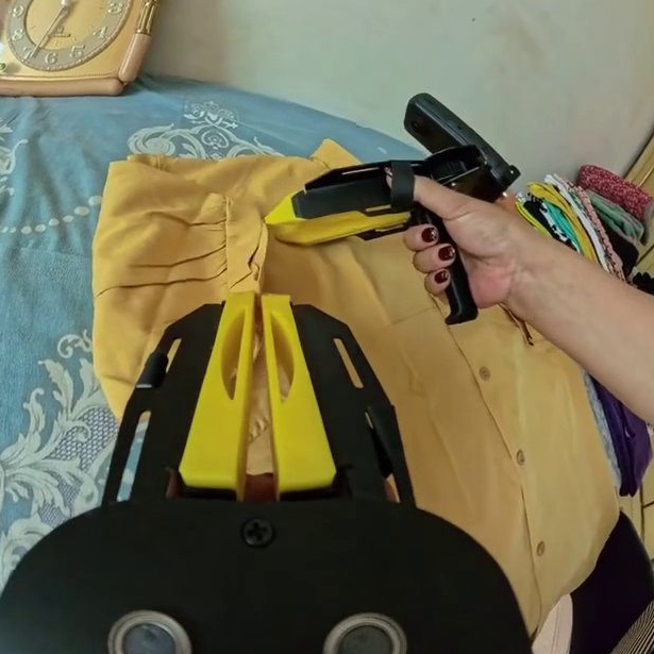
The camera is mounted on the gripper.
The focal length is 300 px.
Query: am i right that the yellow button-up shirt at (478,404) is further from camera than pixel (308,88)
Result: No
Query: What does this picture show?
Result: A person's hand holds a black and yellow gripper over a garment laid on a blue patterned cloth, with a second gripper in the foreground, a clock and a pile of folded fabrics nearby.
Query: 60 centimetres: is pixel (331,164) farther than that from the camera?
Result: No
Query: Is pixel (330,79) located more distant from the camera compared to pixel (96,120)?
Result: Yes
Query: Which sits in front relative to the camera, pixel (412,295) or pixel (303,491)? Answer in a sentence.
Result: Pixel (412,295) and pixel (303,491) differ in depth, and the closer of them is pixel (303,491).
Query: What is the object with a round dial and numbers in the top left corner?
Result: It is a clock.
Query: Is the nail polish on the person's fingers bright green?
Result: No, it's dark red.
